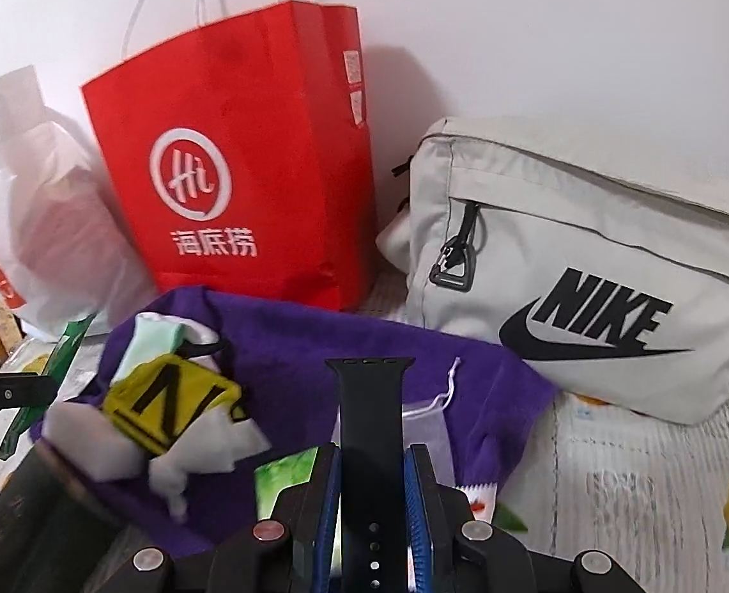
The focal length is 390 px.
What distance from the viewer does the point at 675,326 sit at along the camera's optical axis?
0.205 meters

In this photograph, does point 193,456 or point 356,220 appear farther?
point 356,220

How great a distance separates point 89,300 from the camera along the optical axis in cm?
35.4

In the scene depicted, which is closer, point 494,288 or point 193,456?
point 193,456

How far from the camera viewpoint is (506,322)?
0.260 meters

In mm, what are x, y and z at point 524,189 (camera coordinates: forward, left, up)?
(243, -106, 75)

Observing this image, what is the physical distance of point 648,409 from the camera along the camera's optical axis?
0.236 meters

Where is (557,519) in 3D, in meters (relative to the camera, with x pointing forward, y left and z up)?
(0.193, -0.121, -0.134)

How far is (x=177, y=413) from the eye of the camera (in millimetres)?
250

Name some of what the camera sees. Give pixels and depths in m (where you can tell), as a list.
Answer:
- dark box (39, 535)
- black watch strap (372, 496): 0.109 m
- yellow-and-black cloth (173, 403): 0.255 m
- grey Nike pouch (588, 279): 0.226 m

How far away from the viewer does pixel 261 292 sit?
345mm

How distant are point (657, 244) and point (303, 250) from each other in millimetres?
260

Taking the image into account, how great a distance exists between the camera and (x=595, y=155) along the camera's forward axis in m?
0.226

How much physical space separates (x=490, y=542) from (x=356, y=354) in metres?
0.247

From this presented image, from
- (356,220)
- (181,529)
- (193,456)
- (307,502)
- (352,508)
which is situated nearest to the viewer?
(307,502)

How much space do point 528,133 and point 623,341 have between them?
0.518 feet

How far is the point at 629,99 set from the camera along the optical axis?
11.24 inches

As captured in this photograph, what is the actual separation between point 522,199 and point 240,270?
0.238 metres
